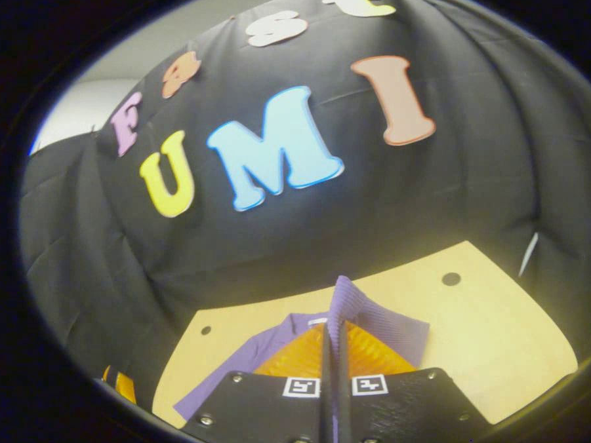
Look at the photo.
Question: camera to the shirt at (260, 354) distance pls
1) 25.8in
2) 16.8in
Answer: 2

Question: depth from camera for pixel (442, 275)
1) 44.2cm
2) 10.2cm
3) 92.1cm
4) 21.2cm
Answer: 1

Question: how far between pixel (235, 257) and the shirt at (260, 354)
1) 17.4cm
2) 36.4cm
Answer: 2

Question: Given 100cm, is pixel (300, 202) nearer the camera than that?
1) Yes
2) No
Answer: 1

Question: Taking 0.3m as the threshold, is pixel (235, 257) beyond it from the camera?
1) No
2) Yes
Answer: 2

